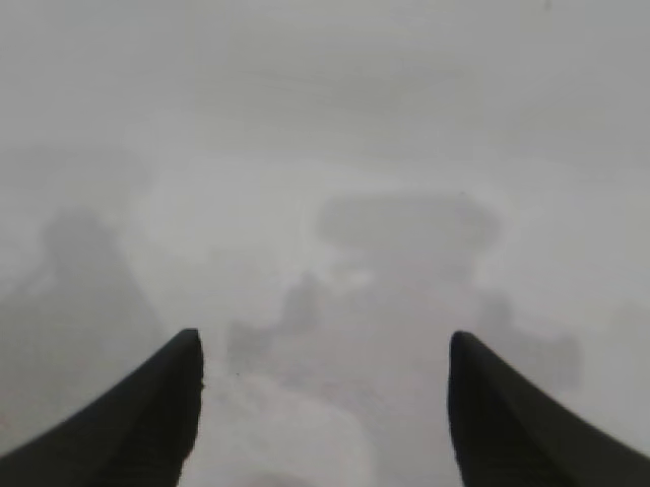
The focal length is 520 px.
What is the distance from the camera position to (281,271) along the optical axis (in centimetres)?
27.6

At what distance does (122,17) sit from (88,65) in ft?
0.113

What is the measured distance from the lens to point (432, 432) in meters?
0.254

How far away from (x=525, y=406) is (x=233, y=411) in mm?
210

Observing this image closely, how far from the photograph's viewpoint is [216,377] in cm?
27.5

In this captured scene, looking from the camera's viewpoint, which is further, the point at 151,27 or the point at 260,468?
the point at 151,27

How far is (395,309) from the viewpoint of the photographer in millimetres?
264

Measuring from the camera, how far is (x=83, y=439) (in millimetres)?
76

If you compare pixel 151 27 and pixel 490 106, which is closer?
pixel 490 106

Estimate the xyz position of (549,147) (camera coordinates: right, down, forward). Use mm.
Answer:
(110, -42, 261)

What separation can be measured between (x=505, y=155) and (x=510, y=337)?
0.296ft

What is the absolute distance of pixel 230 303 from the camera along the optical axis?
0.278m

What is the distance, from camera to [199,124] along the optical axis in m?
0.293

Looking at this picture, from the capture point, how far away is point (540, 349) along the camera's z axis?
0.251 meters

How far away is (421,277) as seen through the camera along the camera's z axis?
264 millimetres

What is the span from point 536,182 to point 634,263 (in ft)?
0.191

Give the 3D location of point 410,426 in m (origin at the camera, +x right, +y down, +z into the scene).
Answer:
(0.040, 0.095, 0.256)

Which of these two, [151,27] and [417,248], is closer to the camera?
[417,248]

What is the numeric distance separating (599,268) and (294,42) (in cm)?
19.7

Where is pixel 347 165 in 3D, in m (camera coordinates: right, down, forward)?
(0.010, -0.036, 0.277)

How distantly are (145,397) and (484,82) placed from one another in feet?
0.779
